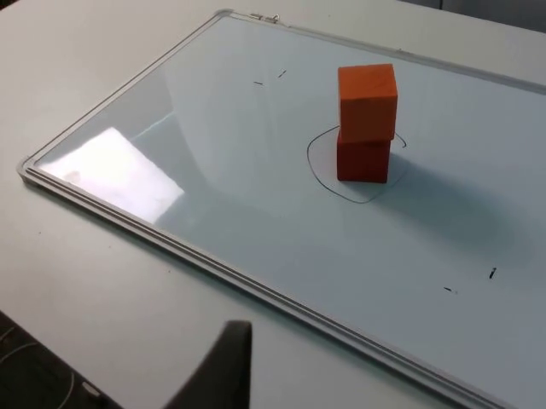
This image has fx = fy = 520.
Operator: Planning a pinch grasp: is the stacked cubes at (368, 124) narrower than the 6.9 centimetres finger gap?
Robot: yep
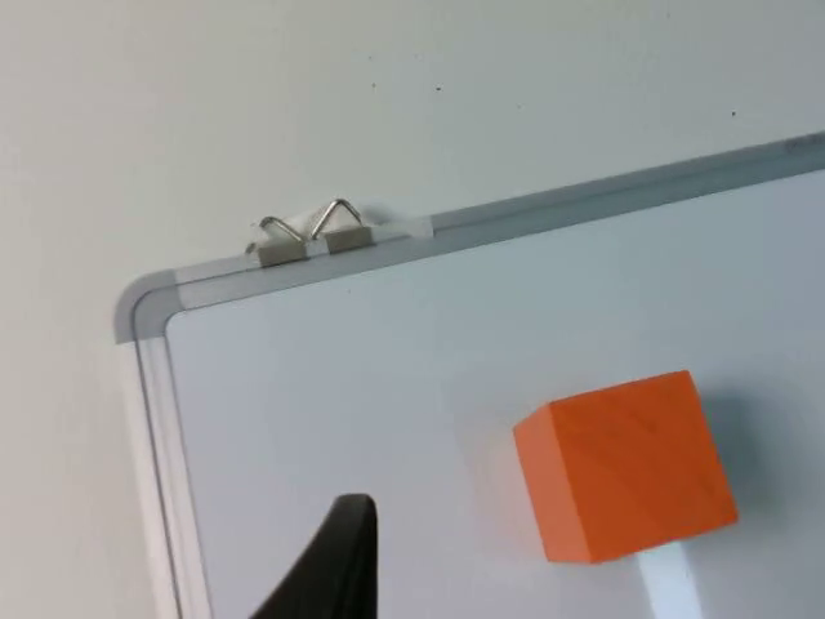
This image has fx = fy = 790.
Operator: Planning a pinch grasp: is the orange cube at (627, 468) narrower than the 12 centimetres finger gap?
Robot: yep
